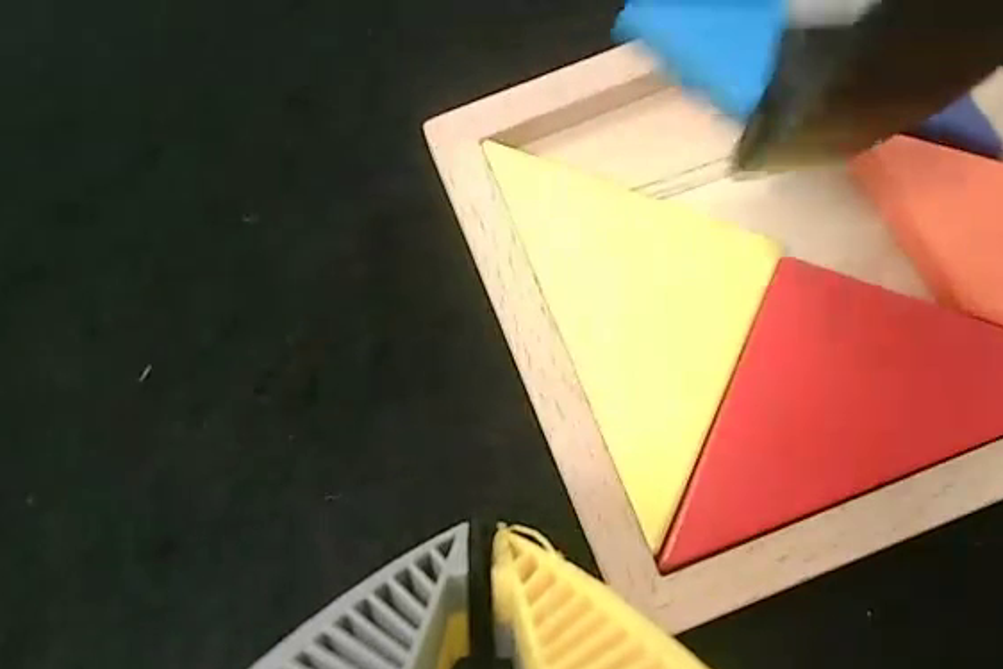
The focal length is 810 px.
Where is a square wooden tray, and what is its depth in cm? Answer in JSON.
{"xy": [604, 115], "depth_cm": 18.6}
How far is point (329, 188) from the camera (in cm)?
18.5
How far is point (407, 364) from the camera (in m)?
0.171
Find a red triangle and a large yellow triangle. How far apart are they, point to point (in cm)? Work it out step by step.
Red triangle: at (866, 384), depth ≈ 16.2 cm
Large yellow triangle: at (652, 286), depth ≈ 17.2 cm
Offset in the image plane ≈ 4.6 cm
Depth offset = 17.2 - 16.2 = 1.0 cm
Straight-line distance = √(offset in the image plane² + depth offset²) = √(4.6² + 1.0²) = 4.7 cm
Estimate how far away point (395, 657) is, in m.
0.101
